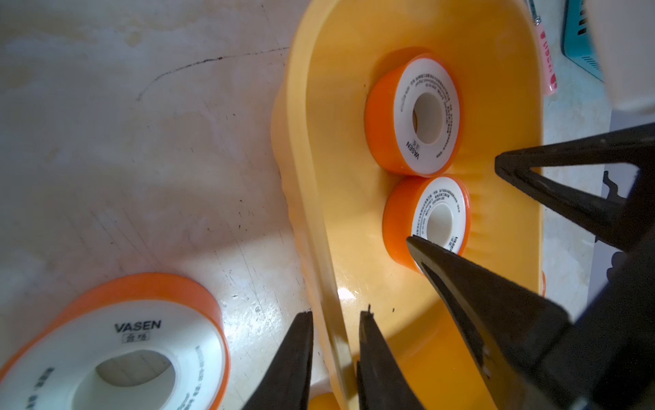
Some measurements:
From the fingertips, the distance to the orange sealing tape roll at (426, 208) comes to 97 millimeters.
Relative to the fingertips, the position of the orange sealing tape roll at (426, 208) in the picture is higher.
